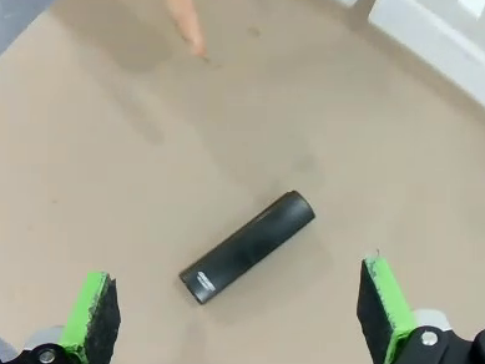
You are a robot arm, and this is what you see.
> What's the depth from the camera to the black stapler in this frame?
approx. 33.3 cm
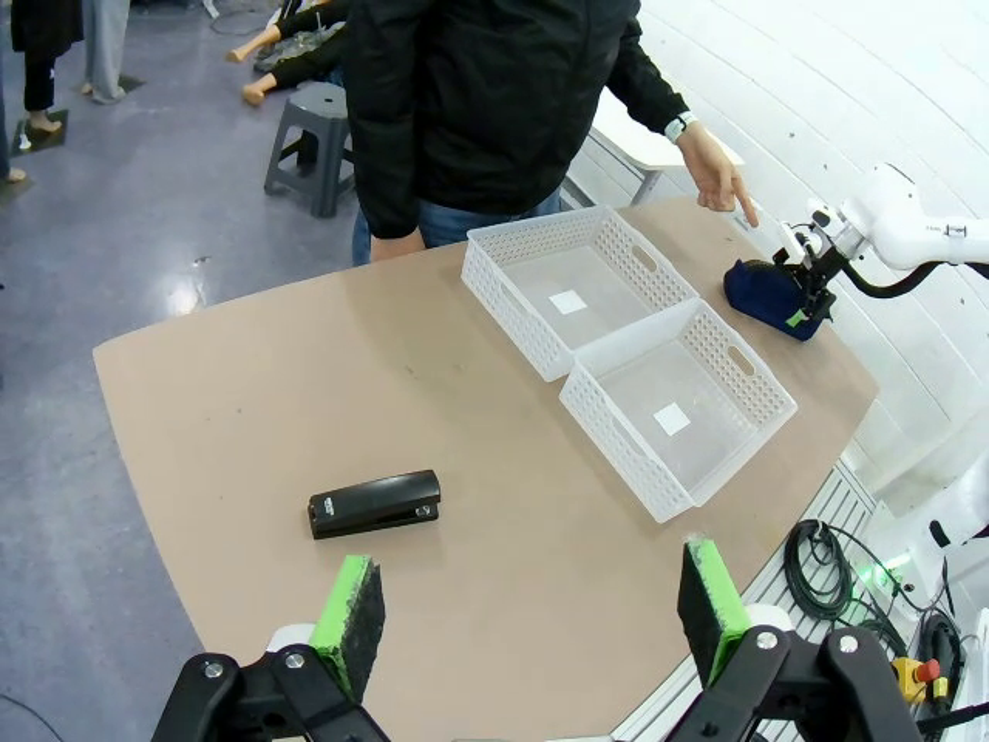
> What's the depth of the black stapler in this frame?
approx. 46.6 cm
